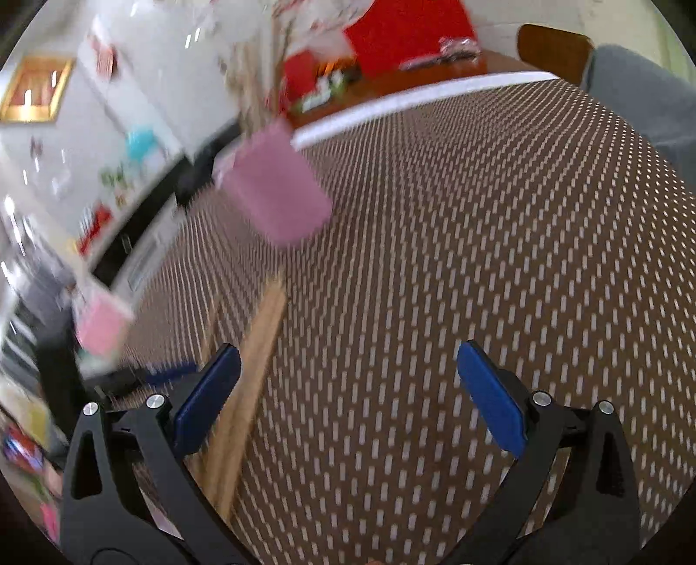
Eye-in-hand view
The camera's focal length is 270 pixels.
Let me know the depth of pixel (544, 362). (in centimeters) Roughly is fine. approx. 11 centimetres
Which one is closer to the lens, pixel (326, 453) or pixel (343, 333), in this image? pixel (326, 453)
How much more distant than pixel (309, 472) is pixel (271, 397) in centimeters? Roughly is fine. approx. 5 centimetres
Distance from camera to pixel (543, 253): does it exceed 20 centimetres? no
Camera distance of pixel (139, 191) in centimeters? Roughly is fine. approx. 97 centimetres
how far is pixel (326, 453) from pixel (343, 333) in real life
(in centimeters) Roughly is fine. approx. 8 centimetres
